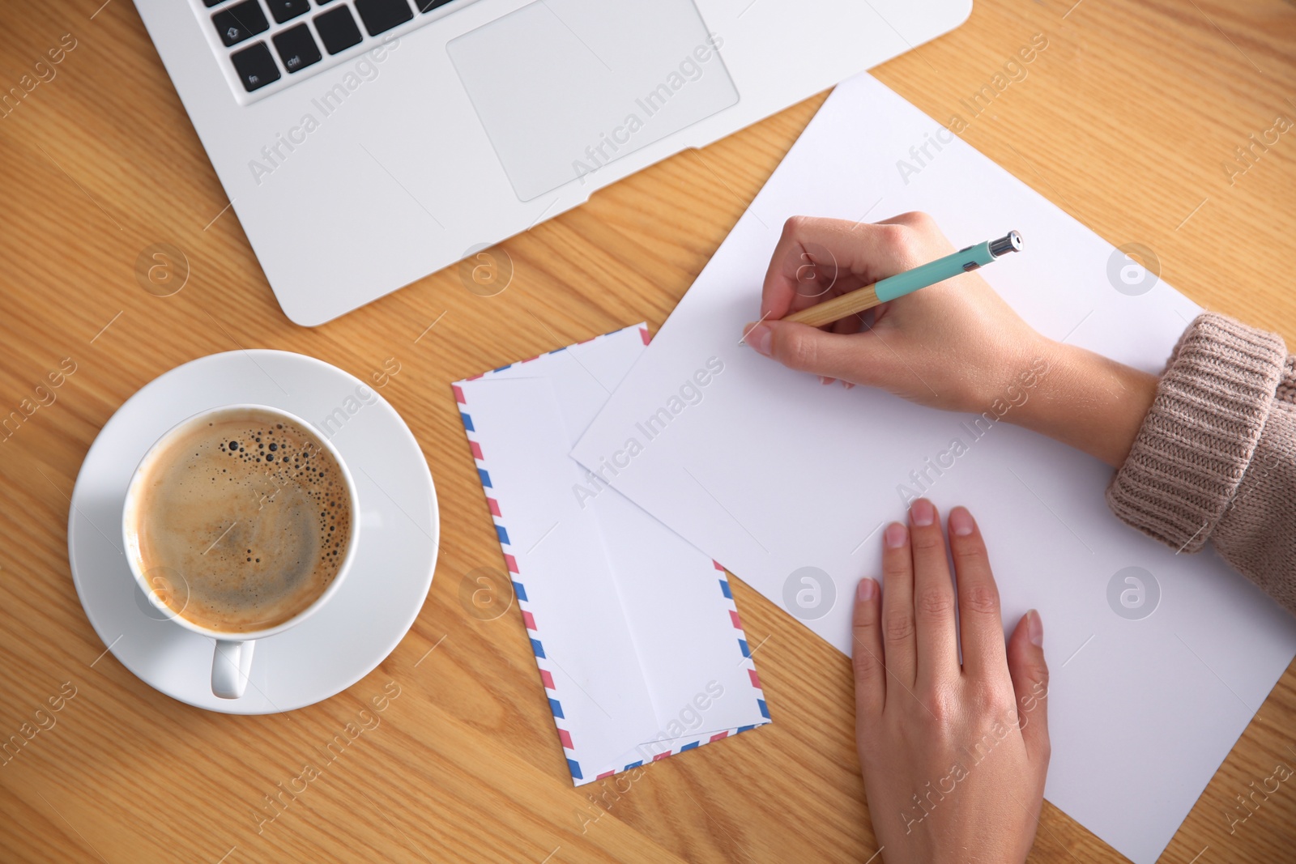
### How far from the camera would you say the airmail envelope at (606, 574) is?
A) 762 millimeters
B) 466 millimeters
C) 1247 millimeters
B

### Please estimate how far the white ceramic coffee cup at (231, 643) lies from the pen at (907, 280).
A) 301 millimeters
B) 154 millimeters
A

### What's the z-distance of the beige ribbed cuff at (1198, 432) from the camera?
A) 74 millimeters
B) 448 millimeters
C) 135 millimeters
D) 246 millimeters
B

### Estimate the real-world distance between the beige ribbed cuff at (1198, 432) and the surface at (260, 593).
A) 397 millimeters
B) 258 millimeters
A

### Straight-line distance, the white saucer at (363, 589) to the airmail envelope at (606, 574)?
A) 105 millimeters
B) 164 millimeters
A

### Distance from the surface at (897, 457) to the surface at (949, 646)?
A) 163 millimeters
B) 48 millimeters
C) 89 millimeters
C

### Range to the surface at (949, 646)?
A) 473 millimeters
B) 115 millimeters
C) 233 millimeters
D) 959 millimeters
A

